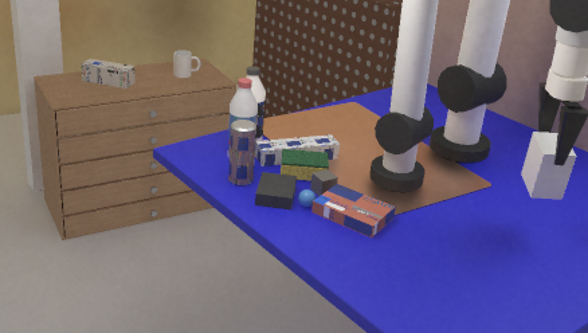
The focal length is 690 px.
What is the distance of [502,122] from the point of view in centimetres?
186.7

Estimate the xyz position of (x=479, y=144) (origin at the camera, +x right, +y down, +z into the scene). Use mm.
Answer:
(439, -53, 1644)

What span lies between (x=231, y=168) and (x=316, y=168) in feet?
0.595

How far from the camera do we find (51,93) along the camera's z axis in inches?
96.84

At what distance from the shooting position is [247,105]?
1489mm

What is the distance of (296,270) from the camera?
4.070ft

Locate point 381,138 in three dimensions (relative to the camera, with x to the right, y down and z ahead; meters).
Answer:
(0.184, -0.058, 1.455)

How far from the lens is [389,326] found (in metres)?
1.105

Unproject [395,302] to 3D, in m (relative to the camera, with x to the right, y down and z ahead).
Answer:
(0.167, 0.225, 1.159)

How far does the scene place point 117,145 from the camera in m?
2.525

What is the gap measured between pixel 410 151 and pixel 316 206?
24.6 centimetres

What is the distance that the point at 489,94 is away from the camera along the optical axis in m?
1.572

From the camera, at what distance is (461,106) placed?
5.167ft

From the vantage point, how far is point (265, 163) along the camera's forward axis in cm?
153.1

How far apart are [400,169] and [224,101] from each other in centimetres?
131.8

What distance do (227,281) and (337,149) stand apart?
3.456ft
